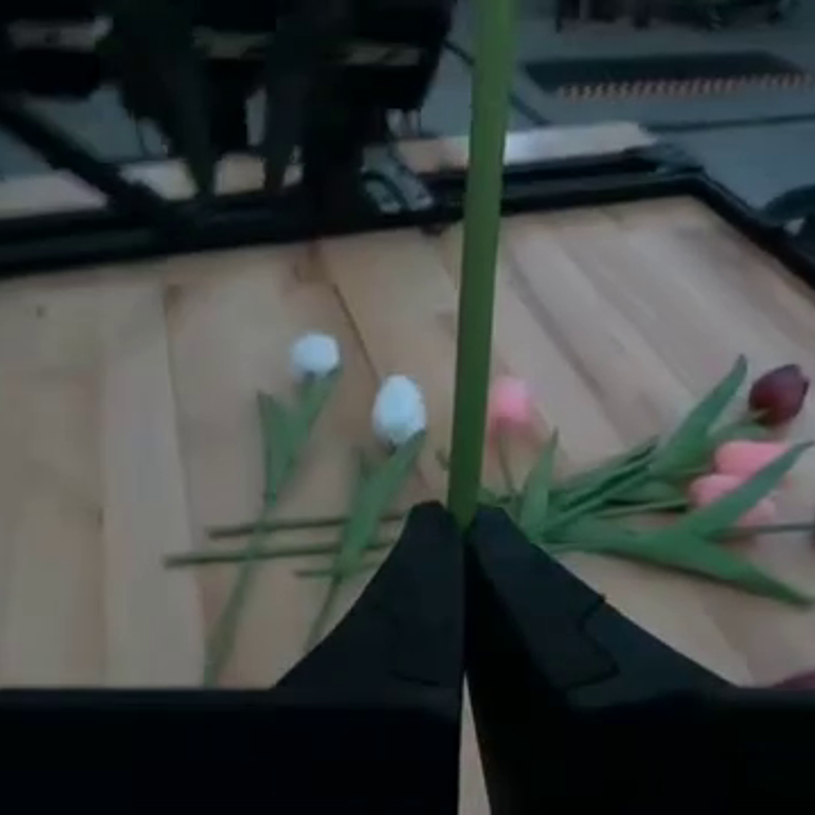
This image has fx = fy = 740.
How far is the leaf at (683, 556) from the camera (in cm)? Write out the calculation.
True size: about 11.5 cm
Endpoints: (567, 529), (780, 579)
Size in pixels = sqrt((780 - 567)^2 + (579 - 529)^2) = 219 px
Distance = focal length * true size / size in pixels = 740 * 11.5 / 219 = 38.9 cm
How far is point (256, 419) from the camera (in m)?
0.473
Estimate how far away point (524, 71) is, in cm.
343.1
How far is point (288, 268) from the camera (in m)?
0.607
